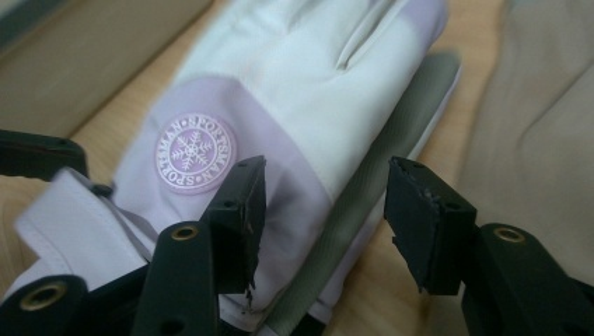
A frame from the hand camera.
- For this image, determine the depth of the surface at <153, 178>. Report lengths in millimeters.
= 105
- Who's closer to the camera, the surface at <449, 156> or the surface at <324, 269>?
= surface at <324, 269>
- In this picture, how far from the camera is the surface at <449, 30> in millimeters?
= 191
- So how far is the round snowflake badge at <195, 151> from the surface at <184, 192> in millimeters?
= 14
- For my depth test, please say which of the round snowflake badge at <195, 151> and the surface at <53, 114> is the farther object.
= surface at <53, 114>
